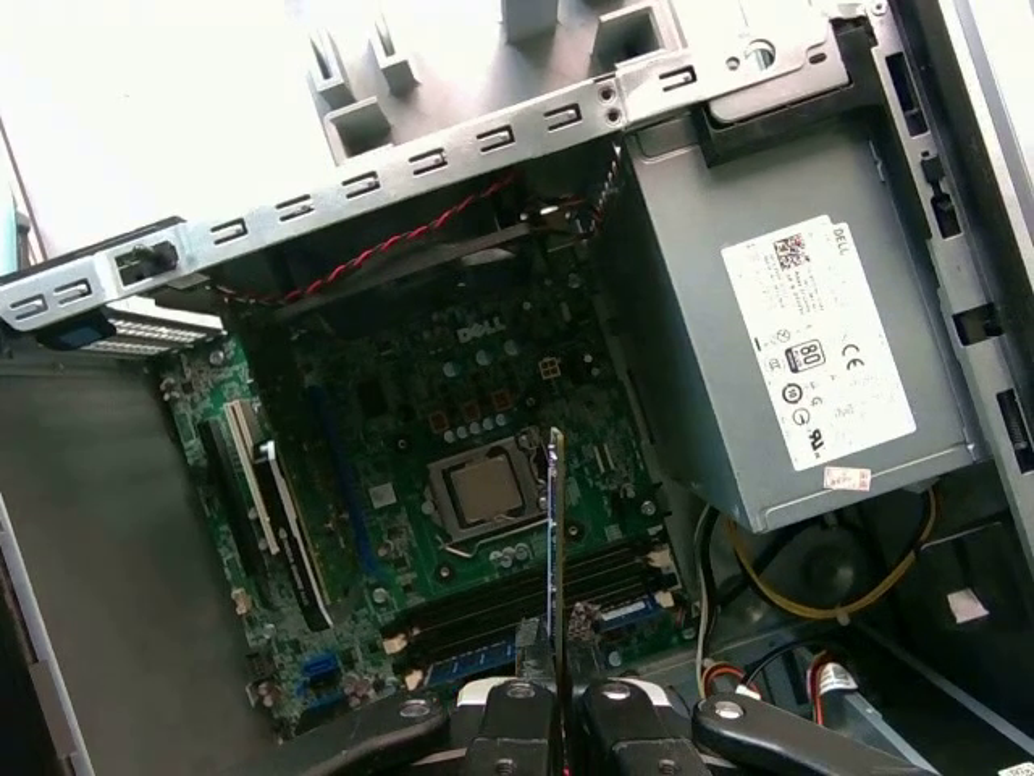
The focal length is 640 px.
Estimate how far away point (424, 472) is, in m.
0.354
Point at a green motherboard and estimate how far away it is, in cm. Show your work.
Pixel: (396, 435)
Opposite edges: (211, 533), (638, 443)
Size in pixels = √((638 − 211)² + (533 − 443)²) = 436 px
Real size ≈ 24.4 cm
Distance = focal length × real size / size in pixels = 640 × 24.4 / 436 = 35.8 cm
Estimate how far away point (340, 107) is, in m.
0.358
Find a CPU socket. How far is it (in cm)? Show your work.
Pixel: (482, 489)
Opposite edges: (436, 506), (534, 475)
Size in pixels = √((534 − 436)² + (506 − 475)²) = 103 px
Real size ≈ 5.6 cm
Distance = focal length × real size / size in pixels = 640 × 5.6 / 103 = 34.8 cm
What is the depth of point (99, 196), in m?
0.372
